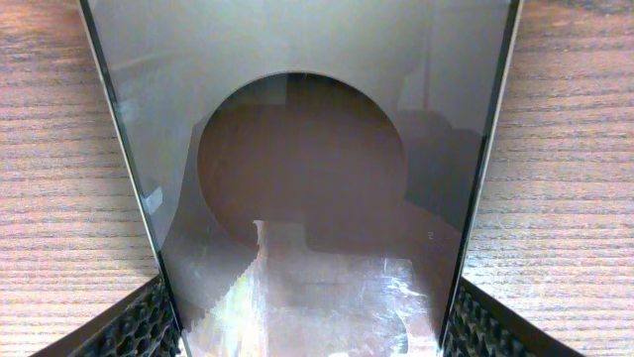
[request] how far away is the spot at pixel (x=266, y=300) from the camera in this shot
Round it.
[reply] 3 inches
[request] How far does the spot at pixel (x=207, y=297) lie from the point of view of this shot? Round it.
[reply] 3 inches
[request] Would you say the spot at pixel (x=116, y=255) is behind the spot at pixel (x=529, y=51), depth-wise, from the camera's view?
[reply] Yes
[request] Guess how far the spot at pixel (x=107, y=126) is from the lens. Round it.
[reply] 3 inches
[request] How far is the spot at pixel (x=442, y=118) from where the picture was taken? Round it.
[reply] 3 inches
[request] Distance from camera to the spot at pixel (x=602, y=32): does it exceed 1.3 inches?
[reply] Yes
